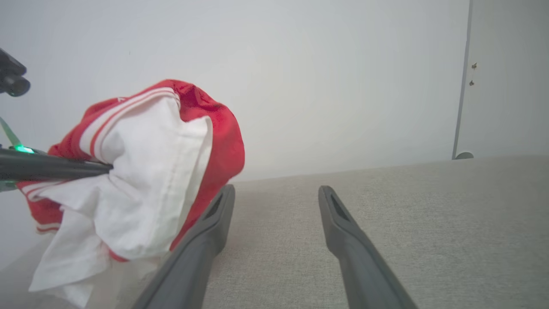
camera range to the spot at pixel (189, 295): 2.4 inches
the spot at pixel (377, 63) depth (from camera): 17.9 inches
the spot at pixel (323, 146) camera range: 22.2 inches
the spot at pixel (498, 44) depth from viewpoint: 16.1 inches
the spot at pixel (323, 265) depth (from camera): 8.8 inches
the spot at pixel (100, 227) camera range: 6.1 inches
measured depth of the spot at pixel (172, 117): 6.9 inches
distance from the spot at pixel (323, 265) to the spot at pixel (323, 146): 14.8 inches
